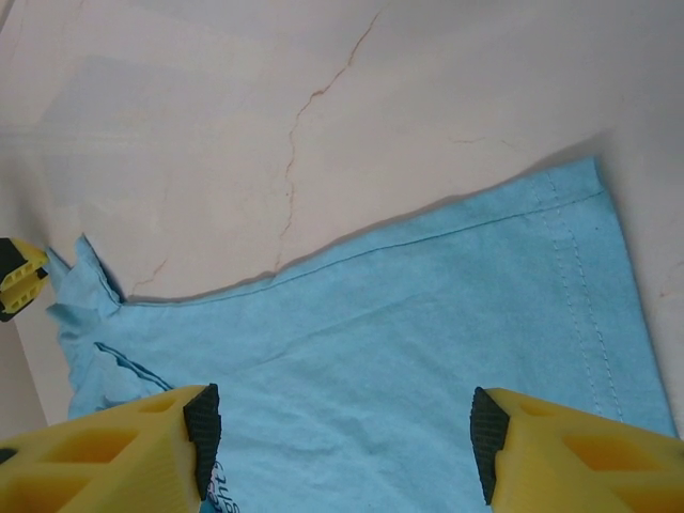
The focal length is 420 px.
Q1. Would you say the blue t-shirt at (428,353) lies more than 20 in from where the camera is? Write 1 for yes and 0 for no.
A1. 0

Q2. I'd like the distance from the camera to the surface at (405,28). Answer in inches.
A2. Close to 7 in.

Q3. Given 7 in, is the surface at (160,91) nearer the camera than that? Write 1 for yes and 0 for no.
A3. 0

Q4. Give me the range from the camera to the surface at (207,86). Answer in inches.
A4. Roughly 10 in from the viewpoint.

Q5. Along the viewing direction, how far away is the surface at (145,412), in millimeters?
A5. Its depth is about 76 mm.

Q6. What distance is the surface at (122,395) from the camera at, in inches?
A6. It's about 17 in away.

